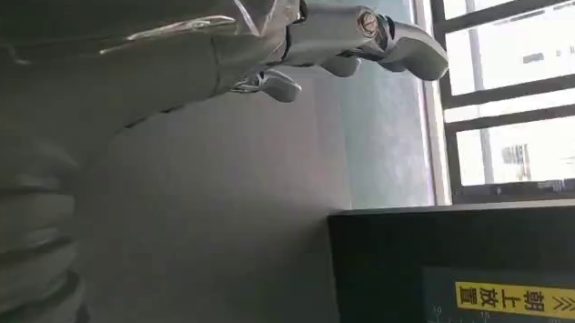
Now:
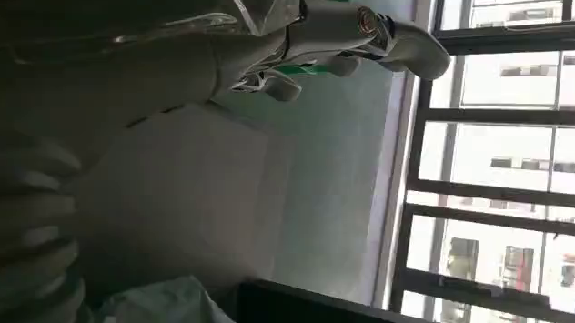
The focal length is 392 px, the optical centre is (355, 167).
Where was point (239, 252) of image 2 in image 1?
[326, 195]
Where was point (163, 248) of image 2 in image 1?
[264, 205]
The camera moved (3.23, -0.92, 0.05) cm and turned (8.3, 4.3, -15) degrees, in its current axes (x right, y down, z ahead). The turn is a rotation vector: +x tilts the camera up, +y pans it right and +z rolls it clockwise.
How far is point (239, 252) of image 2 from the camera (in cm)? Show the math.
Same point in image 1: (326, 195)
Lens distortion: small
Without the rotation = (326, 195) rotated by (-8.3, -4.3, 15) degrees = (282, 240)
Disparity in x = 282 − 239 = 43 px
Pixels from centre = 282 − 355 = -73 px
Depth = (focal length × move right − pixels from centre × move ahead) / disparity = (392 × 3.23 − (-73) × 0.05) / 43 = (1266.16 − (-3.65)) / 43 = 1269.81 / 43 = 29.5 cm
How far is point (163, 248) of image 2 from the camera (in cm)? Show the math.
Same point in image 1: (264, 205)
Lens distortion: small
Without the rotation = (264, 205) rotated by (-8.3, -4.3, 15) degrees = (216, 234)
Disparity in x = 216 − 163 = 53 px
Pixels from centre = 216 − 355 = -139 px
Depth = (focal length × move right − pixels from centre × move ahead) / disparity = (392 × 3.23 − (-139) × 0.05) / 53 = (1266.16 − (-6.95)) / 53 = 1273.11 / 53 = 24.0 cm
